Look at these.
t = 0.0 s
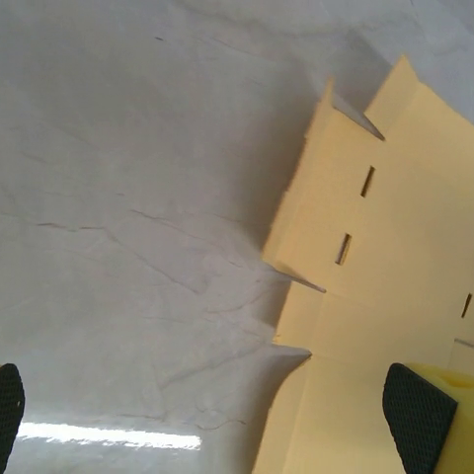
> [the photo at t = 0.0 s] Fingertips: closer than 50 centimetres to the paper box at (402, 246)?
Yes
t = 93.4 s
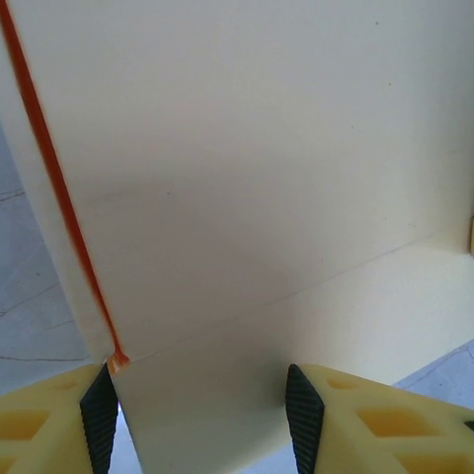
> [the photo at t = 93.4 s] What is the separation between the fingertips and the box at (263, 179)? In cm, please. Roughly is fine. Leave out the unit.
5
